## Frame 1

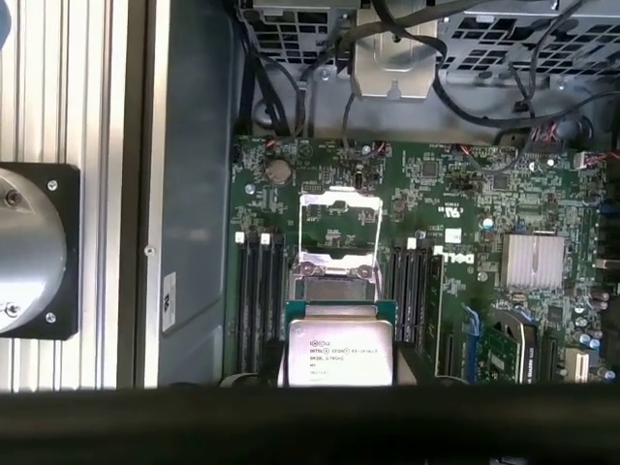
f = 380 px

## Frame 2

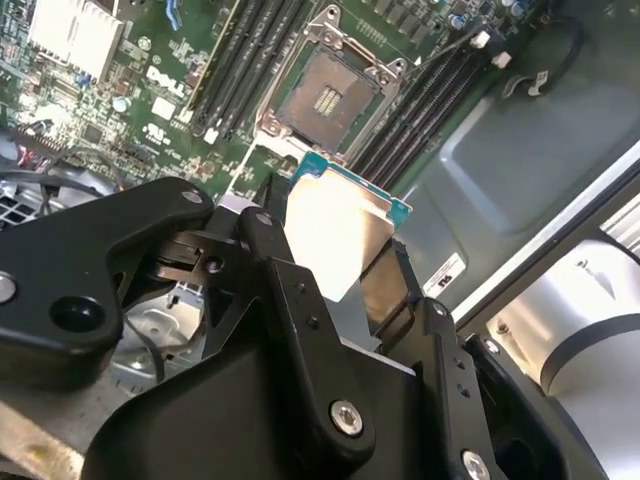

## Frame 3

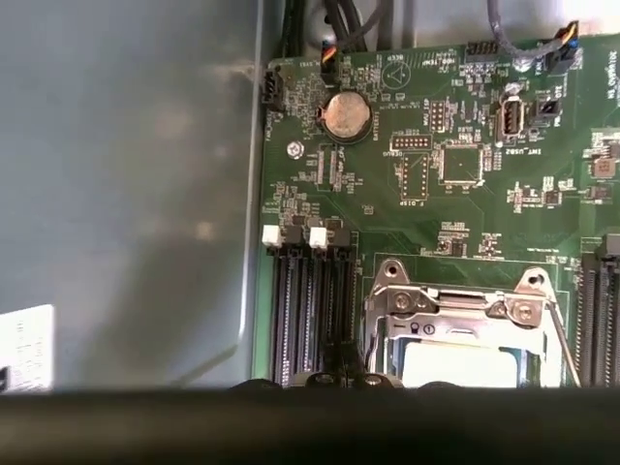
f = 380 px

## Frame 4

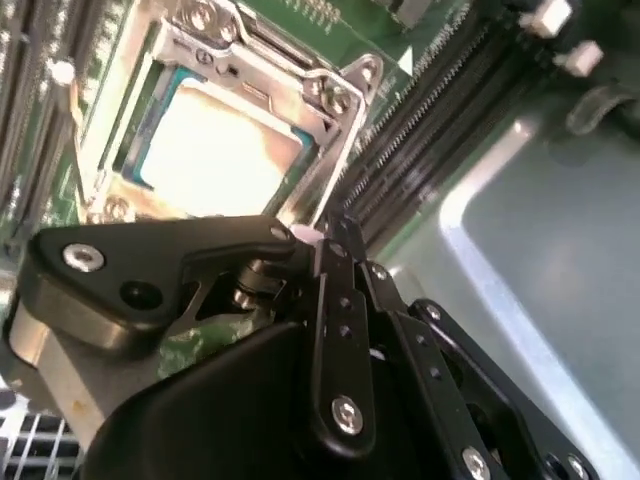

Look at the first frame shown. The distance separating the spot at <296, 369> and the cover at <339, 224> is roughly 15.6 centimeters.
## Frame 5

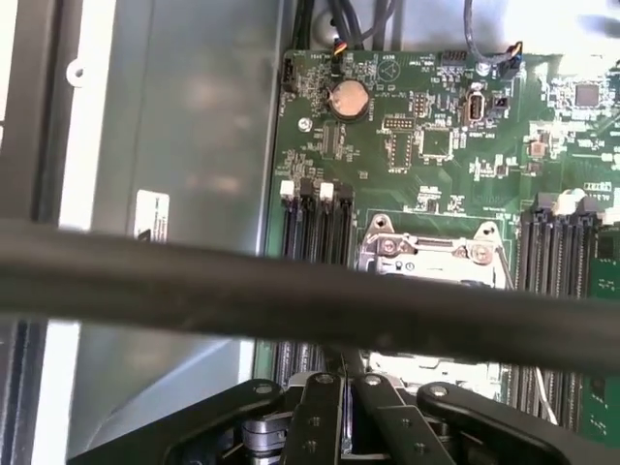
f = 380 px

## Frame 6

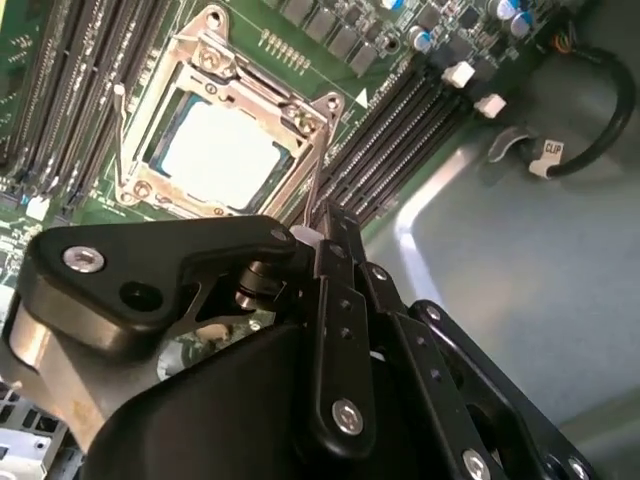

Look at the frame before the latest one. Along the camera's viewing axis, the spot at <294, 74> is 21.6 centimeters out.
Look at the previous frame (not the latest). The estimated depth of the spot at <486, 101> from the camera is 20.0 centimeters.
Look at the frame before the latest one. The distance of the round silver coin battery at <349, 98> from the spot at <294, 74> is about 3.6 centimeters.
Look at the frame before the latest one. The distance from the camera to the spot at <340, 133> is 21.2 centimeters.
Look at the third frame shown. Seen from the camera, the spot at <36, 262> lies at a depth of 7.8 centimeters.
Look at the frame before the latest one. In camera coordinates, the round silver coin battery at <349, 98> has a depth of 20.7 centimeters.
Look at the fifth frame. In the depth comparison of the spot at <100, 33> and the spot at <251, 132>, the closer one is the spot at <100, 33>.
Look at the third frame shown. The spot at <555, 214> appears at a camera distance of 14.8 centimeters.
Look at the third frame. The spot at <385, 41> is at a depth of 18.0 centimeters.
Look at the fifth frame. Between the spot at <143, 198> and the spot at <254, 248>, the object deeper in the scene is the spot at <254, 248>.
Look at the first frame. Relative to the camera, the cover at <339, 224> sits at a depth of 31.4 centimeters.
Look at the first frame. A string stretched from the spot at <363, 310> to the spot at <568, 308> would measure 22.4 centimeters.
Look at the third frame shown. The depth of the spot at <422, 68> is 16.2 centimeters.
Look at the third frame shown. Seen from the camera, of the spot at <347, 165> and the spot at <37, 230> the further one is the spot at <347, 165>.
